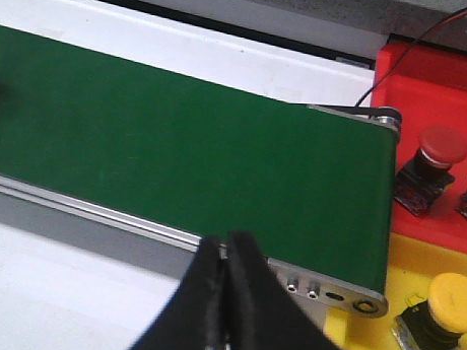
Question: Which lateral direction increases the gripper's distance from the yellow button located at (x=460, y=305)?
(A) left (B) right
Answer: (A) left

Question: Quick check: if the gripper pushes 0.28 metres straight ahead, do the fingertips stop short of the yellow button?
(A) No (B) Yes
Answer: (A) No

